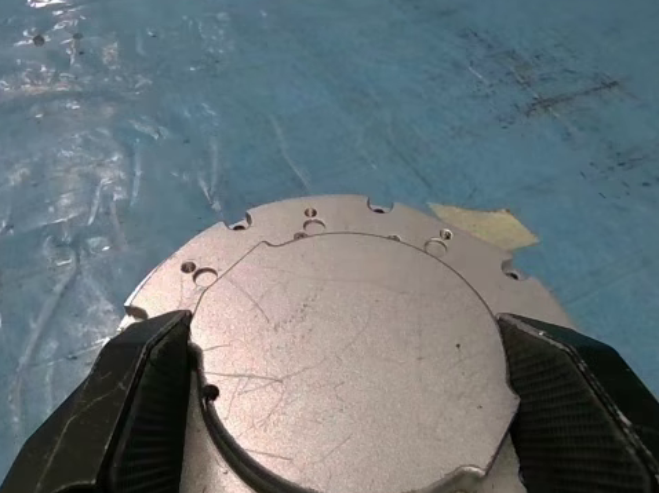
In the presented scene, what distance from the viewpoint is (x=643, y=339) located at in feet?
0.54

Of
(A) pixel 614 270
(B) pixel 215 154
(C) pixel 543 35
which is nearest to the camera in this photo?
(A) pixel 614 270

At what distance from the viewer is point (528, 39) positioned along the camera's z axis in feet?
0.94

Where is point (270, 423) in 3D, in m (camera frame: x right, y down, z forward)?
(-0.009, 0.028, 0.084)

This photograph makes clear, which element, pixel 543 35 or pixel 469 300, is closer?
pixel 469 300

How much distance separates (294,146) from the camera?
21.2 centimetres

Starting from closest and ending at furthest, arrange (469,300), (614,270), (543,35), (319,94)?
(469,300) < (614,270) < (319,94) < (543,35)

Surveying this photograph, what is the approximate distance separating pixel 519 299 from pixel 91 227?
13.3 centimetres

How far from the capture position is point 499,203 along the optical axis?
0.20m

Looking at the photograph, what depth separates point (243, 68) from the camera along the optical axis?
0.815 feet

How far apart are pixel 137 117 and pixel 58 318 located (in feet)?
0.32

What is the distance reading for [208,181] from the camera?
19.4cm

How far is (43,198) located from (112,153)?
1.24 inches

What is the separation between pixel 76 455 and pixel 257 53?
9.03 inches

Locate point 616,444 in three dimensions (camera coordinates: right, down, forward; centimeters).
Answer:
(3.5, 2.4, 6.8)

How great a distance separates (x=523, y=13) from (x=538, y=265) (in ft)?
0.61

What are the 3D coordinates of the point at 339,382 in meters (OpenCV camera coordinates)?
(0.001, 0.022, 0.090)

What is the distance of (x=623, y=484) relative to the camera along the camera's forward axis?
0.07 metres

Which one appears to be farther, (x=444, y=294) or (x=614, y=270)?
(x=614, y=270)

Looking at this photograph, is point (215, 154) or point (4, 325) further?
point (215, 154)

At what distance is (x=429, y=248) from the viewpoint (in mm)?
120

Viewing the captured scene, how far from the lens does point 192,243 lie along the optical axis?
0.387 feet

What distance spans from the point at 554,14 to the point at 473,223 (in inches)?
7.15
